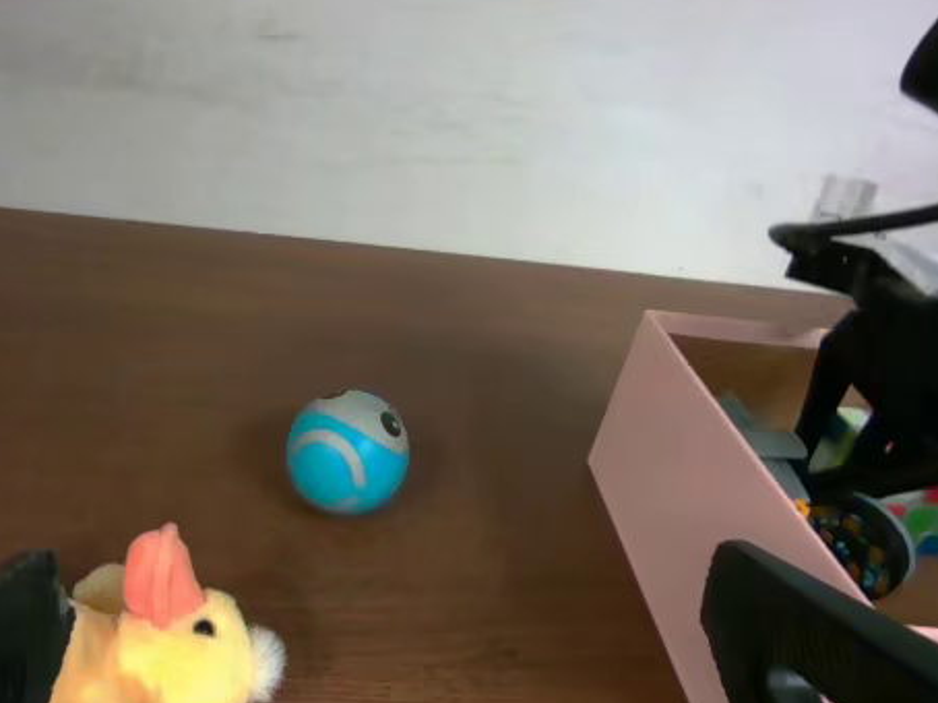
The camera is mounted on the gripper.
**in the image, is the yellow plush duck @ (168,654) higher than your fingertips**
no

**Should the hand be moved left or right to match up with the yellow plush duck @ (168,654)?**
left

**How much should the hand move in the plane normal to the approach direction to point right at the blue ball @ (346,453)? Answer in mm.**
left 21mm / down 102mm

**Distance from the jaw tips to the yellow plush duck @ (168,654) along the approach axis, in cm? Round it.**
roughly 7cm

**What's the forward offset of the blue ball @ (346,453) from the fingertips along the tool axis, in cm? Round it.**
roughly 17cm

